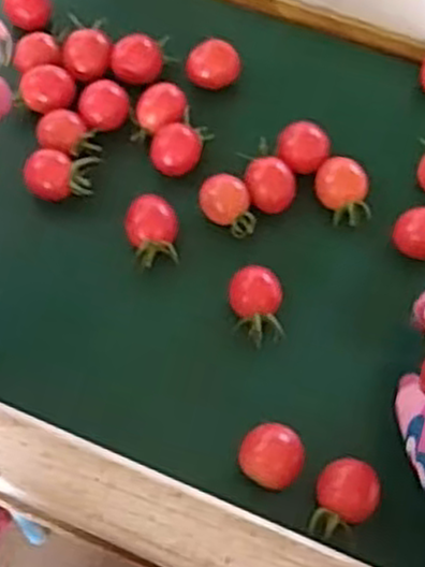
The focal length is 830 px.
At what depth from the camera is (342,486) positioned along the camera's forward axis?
39.4cm

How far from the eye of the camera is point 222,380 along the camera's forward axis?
45.8 cm

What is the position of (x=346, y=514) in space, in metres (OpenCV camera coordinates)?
(0.062, 0.107, 0.391)

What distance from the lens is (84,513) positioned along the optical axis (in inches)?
13.82

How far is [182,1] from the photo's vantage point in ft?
1.854

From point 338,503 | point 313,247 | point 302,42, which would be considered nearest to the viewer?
point 338,503

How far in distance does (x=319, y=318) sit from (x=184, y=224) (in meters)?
0.092

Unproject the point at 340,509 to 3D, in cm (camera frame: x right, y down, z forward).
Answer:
(5.9, 10.5, 39.2)

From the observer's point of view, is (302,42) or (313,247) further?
(302,42)

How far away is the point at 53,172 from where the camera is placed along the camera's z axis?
1.507ft

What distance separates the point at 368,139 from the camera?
49.8cm

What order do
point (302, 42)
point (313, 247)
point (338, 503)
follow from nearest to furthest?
point (338, 503) → point (313, 247) → point (302, 42)

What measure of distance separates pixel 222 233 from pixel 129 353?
86 mm

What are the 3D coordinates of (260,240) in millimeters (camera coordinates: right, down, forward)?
(26, -24, 468)

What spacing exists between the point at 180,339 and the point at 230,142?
12.2 centimetres

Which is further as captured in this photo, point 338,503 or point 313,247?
point 313,247

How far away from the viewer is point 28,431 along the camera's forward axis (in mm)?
365

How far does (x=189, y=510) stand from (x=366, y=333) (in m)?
0.160

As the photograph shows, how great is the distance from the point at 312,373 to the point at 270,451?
0.246 ft

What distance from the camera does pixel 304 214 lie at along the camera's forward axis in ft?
1.540

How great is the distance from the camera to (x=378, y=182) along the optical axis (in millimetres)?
482

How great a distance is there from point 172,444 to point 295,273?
0.381 feet
